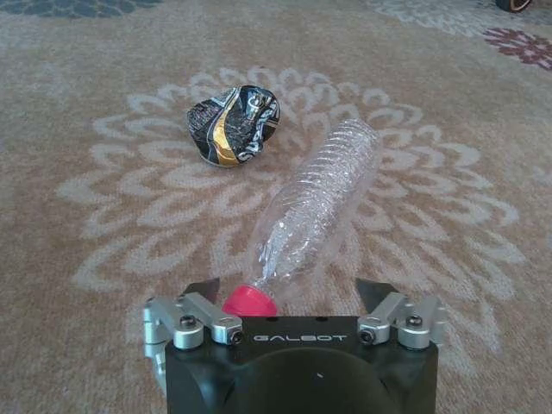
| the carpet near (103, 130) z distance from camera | 35.4 centimeters |
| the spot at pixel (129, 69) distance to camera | 44.1 centimeters |
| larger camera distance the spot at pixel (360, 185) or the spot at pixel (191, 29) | the spot at pixel (191, 29) |
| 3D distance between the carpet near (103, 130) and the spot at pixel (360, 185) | 26.9 centimeters |
